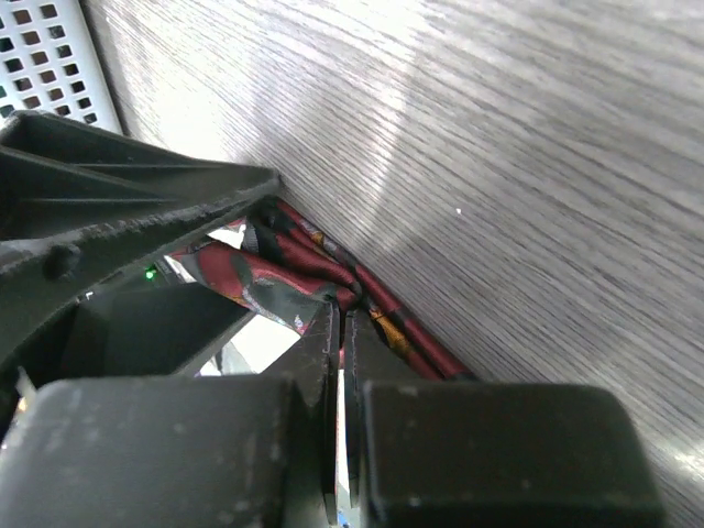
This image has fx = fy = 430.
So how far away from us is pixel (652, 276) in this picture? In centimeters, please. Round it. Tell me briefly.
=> Close to 7 cm.
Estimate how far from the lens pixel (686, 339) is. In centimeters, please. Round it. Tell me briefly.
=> 7 cm.
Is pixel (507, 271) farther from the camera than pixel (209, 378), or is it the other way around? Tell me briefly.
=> Looks like pixel (507, 271).
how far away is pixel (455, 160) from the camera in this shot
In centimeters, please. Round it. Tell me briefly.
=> Roughly 10 cm.
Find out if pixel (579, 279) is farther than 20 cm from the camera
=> no
